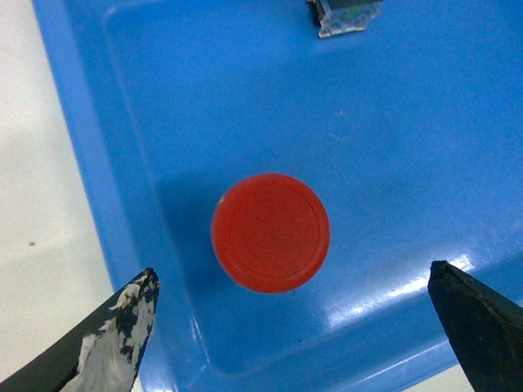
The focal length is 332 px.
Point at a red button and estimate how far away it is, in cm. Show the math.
Position in the image: (270, 232)
Edges: (251, 176), (290, 290)
Size in pixels = √((290 - 251)² + (290 - 176)²) = 120 px
True size ≈ 3.9 cm
Depth = focal length × true size / size in pixels = 332 × 3.9 / 120 = 10.8 cm
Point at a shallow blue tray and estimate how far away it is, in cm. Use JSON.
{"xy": [409, 147], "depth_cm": 20.1}
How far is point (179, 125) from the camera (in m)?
0.184
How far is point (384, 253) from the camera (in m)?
0.188
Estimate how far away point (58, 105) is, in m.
0.179
